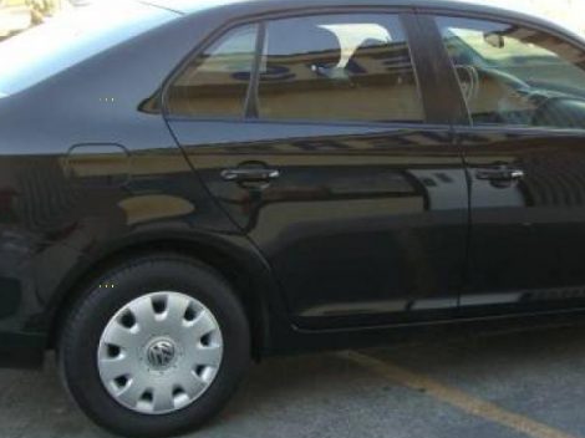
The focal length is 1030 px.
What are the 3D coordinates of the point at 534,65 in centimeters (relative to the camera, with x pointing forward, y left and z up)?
(439, -104, 66)

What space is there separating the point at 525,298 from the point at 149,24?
73.9 inches

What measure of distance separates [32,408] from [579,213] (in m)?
2.35

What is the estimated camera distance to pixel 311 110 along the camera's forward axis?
12.8 ft

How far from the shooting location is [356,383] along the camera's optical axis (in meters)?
4.40

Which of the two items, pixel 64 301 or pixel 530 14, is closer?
pixel 64 301

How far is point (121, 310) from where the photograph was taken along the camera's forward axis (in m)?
3.68

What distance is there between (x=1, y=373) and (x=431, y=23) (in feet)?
7.61

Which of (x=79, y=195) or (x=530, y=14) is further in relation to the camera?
(x=530, y=14)

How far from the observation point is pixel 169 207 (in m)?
3.67

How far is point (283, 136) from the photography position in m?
3.83

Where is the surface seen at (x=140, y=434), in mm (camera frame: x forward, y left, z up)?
(3794, 553, -785)

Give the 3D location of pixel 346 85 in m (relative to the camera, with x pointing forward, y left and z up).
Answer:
(3.98, -0.21, 0.52)

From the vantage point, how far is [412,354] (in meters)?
4.72

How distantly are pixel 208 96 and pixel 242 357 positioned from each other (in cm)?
98

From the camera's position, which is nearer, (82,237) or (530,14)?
(82,237)

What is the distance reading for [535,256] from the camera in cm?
422

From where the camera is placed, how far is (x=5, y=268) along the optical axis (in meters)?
3.56

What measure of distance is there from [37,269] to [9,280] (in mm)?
101

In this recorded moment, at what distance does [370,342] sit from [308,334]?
0.91 ft

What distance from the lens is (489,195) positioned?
13.4 feet
